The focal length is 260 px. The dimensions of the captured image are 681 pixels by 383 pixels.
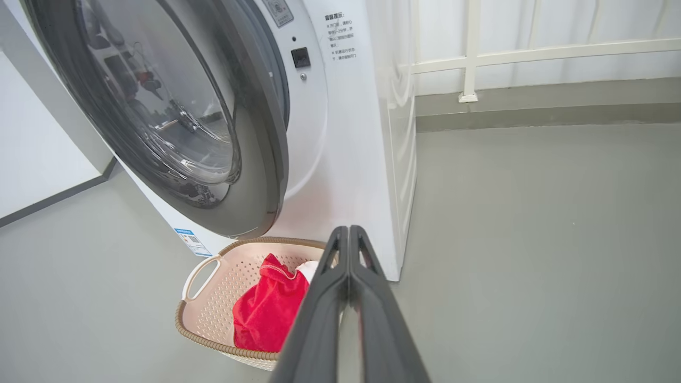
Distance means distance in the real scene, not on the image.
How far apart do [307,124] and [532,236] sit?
573 mm

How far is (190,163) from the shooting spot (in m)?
0.49

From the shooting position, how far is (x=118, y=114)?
46.8 cm

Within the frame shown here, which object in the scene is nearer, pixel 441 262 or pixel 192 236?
pixel 441 262

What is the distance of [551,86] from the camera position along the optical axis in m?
1.07

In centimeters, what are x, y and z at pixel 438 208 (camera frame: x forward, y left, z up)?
(74.0, -27.8, -5.0)

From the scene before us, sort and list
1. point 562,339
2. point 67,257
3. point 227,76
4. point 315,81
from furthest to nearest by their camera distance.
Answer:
1. point 67,257
2. point 562,339
3. point 315,81
4. point 227,76

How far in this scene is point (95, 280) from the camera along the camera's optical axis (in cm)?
80.9

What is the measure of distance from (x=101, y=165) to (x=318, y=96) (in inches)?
68.80

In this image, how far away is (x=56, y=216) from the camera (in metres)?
1.28

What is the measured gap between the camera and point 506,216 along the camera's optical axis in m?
0.66

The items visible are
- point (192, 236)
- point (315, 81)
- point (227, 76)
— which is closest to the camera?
point (227, 76)

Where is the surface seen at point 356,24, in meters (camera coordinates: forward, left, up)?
(0.287, -0.017, 0.186)

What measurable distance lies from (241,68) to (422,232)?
0.58m

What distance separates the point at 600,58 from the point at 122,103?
5.200ft

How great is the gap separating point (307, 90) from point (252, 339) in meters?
0.41

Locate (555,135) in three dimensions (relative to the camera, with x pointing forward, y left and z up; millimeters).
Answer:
(908, -765, 198)

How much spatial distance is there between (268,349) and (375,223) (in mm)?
271

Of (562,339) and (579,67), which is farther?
(579,67)

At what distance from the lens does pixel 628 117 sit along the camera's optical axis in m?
0.87

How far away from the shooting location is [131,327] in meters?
0.63

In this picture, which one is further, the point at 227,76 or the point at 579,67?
the point at 579,67

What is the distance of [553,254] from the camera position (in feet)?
1.81
